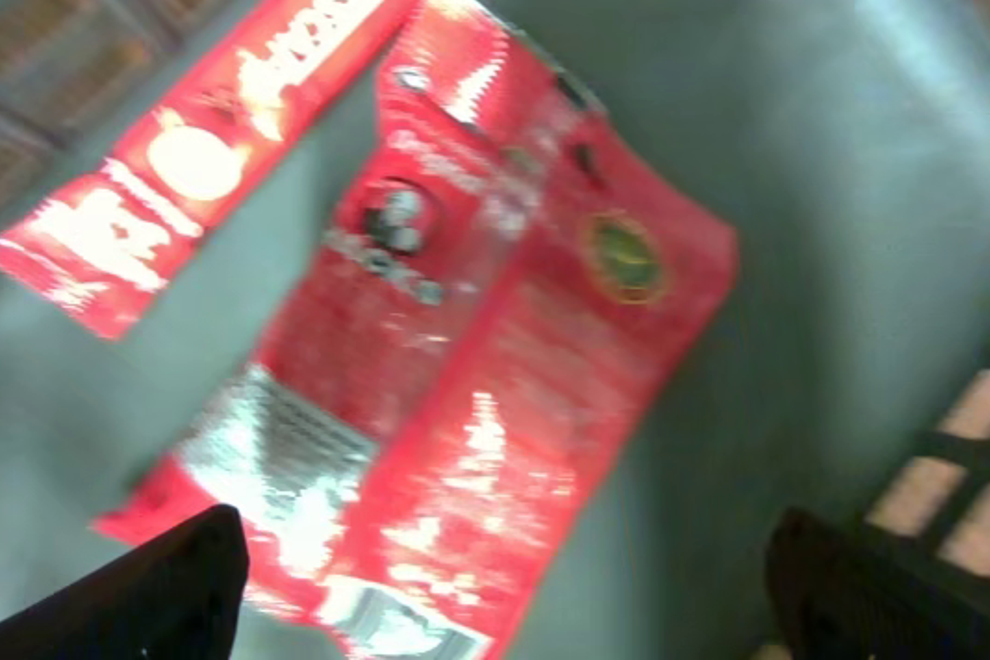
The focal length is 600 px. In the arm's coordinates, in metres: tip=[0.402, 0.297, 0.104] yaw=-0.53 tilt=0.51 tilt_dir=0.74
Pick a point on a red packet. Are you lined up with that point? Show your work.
Red packet: pixel (204, 147)
Going straight down, the gripper lands at: (457, 457)
Offset right in the picture ~ -0.065 m
Offset up in the picture ~ 0.080 m
Picture right, in the arm's axes = (cos(yaw), sin(yaw)) = (cos(-0.53), sin(-0.53)) = (0.863, -0.506)
Picture up, in the arm's axes = (-sin(yaw), cos(yaw)) = (0.506, 0.863)
Move = offset right * picture right + offset up * picture up = -0.065 * (0.863, -0.506) + 0.080 * (0.506, 0.863) = (-0.016, 0.102) m
Goal = tip + move = (0.402, 0.297) + (-0.016, 0.102) = (0.386, 0.399) m
Length of the move = sqrt((-0.016)**2 + 0.102**2) = 0.103 m
Lined up (within 0.02 m)? 0.103 >= 0.02, so no
